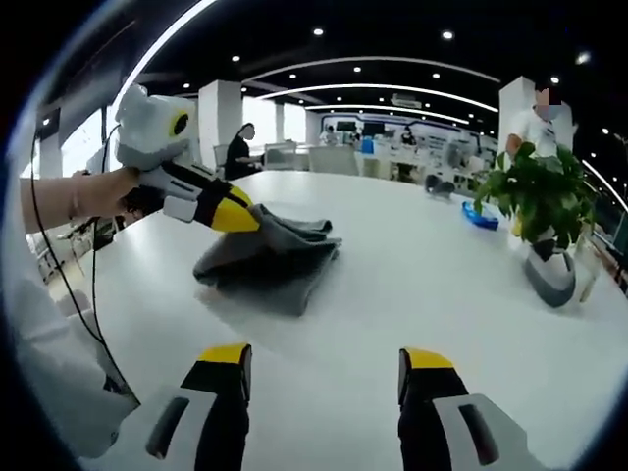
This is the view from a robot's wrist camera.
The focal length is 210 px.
Give a pixel on a white table, and its distance along the optical axis in meters.
Answer: (411, 265), 0.337 meters
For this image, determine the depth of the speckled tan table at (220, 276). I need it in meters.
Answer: I don't see any speckled tan table in this image.
